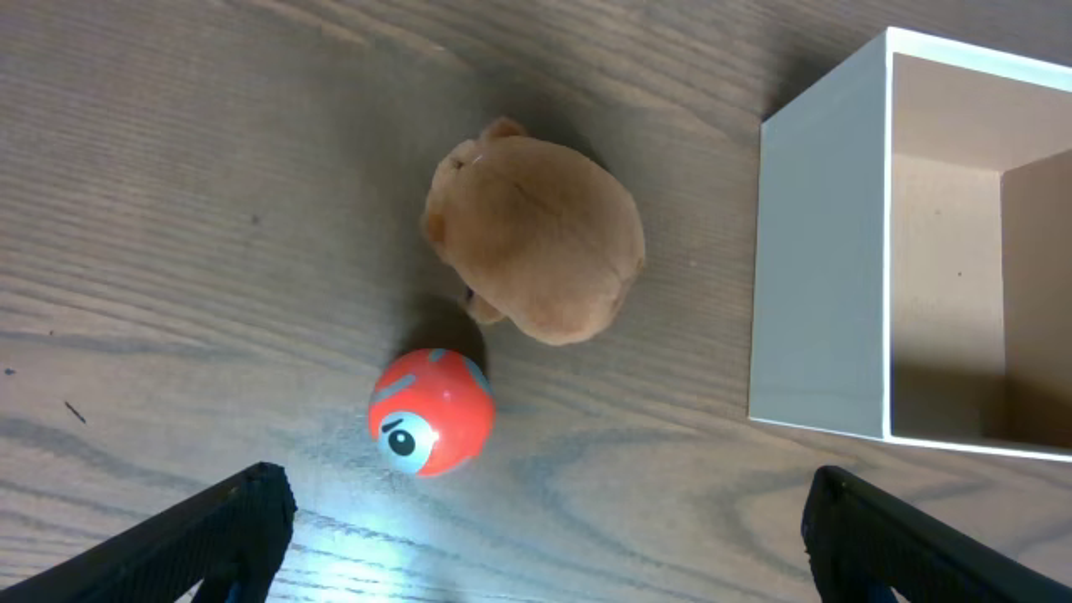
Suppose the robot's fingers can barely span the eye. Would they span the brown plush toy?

no

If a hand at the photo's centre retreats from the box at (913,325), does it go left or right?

left

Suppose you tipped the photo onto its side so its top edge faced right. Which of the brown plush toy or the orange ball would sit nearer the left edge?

the orange ball

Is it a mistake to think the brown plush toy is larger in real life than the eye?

no

